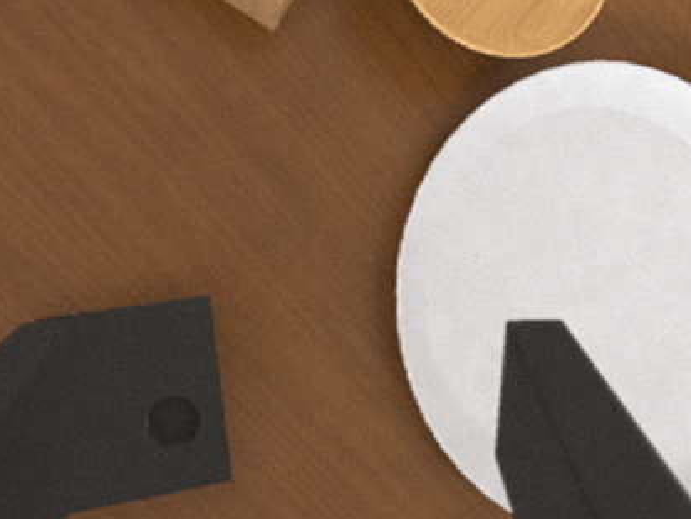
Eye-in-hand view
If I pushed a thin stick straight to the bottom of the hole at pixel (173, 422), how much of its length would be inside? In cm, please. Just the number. 0.5
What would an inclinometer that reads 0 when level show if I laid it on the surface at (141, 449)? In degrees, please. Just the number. 0
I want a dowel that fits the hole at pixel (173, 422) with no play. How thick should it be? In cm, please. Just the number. 2.0
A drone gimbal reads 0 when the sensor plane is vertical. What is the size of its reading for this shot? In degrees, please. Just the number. 76
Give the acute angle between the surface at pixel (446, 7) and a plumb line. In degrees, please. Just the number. 89
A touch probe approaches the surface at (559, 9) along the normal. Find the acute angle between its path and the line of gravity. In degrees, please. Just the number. 54
